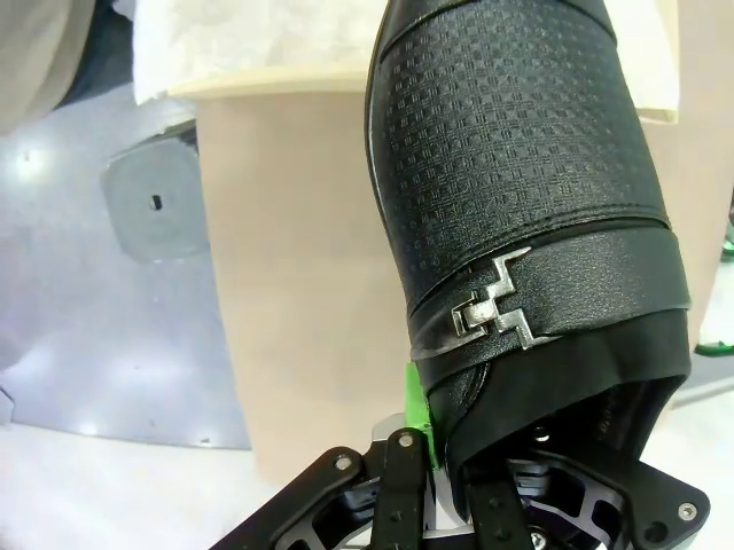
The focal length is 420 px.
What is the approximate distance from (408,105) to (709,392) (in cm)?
240.0

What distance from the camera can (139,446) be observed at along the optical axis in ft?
5.282

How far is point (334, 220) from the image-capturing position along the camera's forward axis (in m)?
0.359

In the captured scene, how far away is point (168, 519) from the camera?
182.8 cm

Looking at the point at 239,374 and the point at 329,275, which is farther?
the point at 239,374

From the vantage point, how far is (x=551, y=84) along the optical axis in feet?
0.315

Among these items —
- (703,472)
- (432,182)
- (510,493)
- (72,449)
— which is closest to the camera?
(510,493)

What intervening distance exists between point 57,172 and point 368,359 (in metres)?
1.360

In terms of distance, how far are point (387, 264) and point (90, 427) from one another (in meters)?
1.920

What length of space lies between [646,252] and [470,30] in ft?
0.252

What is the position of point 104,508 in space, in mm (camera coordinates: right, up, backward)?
(-1515, -1300, -1794)

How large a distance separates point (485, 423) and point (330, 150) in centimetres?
28.5

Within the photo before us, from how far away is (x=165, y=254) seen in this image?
2.789 feet

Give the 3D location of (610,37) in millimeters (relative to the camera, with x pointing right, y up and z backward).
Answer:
(82, 83, -107)

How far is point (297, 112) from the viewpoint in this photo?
0.319m

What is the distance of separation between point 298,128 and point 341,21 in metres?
0.097

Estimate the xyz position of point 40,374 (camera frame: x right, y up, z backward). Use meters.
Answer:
(-1.492, -0.420, -1.442)

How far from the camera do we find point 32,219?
1173 mm

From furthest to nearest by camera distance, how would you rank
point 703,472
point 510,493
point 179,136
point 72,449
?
point 72,449 → point 703,472 → point 179,136 → point 510,493

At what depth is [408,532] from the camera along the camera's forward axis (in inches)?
2.94

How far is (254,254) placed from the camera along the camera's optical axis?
0.366 metres

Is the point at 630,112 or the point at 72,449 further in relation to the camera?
the point at 72,449
